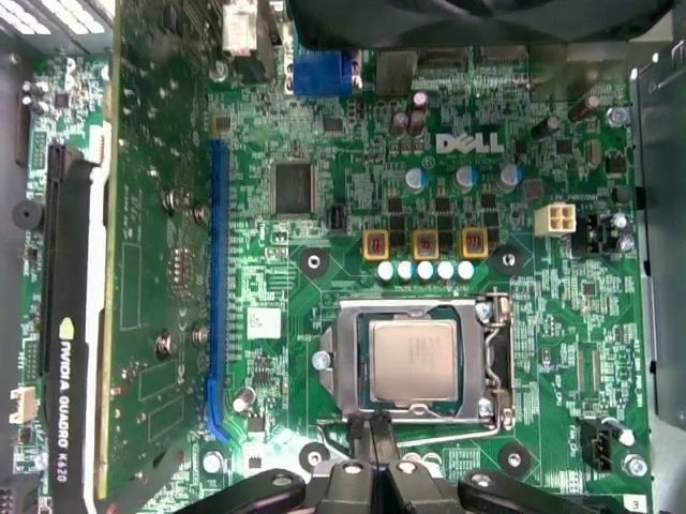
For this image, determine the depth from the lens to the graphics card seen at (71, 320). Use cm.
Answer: The depth of the graphics card seen at (71, 320) is 9.7 centimeters.
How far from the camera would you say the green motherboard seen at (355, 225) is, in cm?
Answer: Relative to the camera, the green motherboard seen at (355, 225) sits at a depth of 16.6 centimeters.
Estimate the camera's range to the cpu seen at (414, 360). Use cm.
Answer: Measured from the camera, the cpu seen at (414, 360) is 15.6 centimeters away.
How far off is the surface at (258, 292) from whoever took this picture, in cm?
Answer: Looking through the camera, the surface at (258, 292) is about 16.6 centimeters away.
